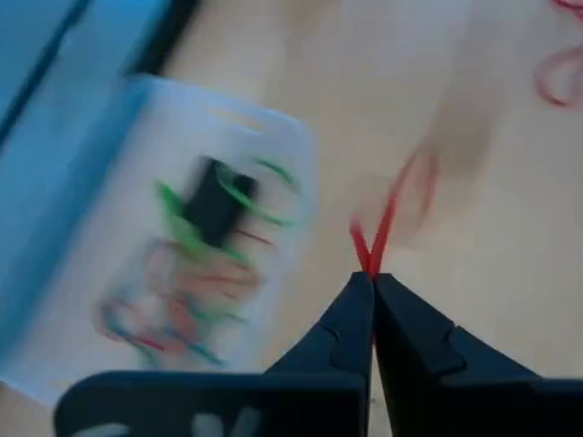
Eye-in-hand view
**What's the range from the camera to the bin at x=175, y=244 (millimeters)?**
Estimated at 310 mm.

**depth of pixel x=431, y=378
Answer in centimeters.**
I'd estimate 5.7 cm.

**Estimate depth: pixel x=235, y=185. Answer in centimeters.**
Close to 30.1 cm.

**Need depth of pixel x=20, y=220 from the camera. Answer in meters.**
Depth: 0.344 m.

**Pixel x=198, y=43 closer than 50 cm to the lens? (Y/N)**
Y

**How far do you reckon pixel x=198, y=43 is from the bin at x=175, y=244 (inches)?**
That's roughly 7.4 in.

